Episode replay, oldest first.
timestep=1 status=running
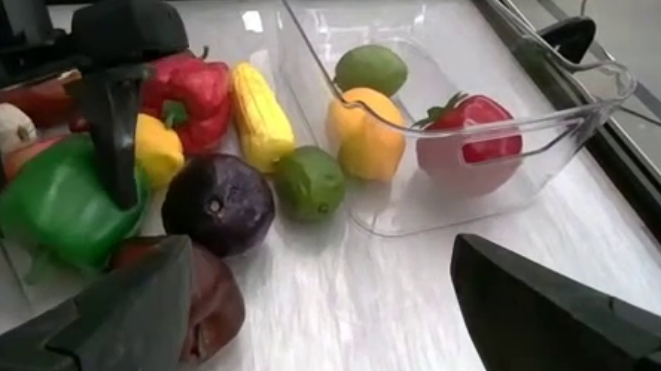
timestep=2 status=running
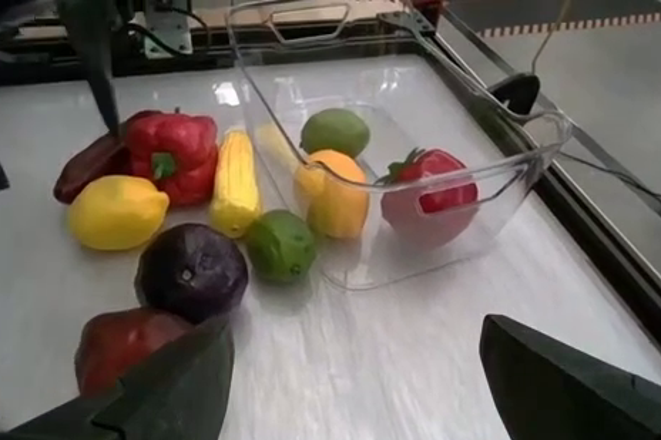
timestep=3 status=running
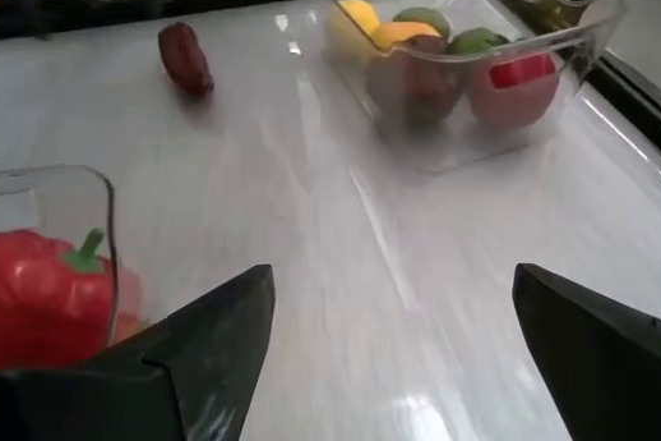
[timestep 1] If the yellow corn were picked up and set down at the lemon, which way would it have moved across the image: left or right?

Right.

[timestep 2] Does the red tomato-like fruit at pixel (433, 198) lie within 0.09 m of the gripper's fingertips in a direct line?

No.

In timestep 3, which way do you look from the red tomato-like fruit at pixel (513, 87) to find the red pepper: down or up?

Down.

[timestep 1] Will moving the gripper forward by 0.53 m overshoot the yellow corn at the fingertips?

Yes.

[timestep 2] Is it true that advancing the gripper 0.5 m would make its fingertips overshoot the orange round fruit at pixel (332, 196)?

Yes.

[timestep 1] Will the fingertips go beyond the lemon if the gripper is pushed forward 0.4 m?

Yes.

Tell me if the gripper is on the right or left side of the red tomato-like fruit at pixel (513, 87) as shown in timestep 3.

Left.

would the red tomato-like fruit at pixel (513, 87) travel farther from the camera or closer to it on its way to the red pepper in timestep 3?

Closer.

